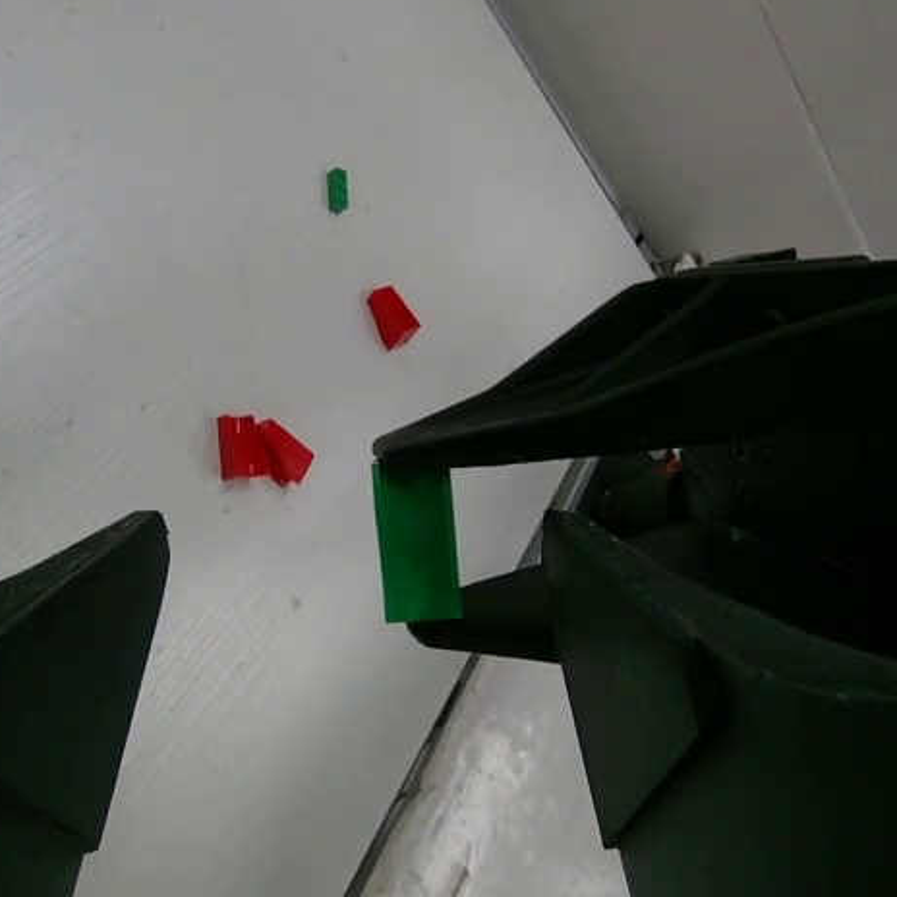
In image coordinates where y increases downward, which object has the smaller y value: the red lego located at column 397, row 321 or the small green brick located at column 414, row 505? The red lego.
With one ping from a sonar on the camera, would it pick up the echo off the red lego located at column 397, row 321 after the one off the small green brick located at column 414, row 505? Yes.
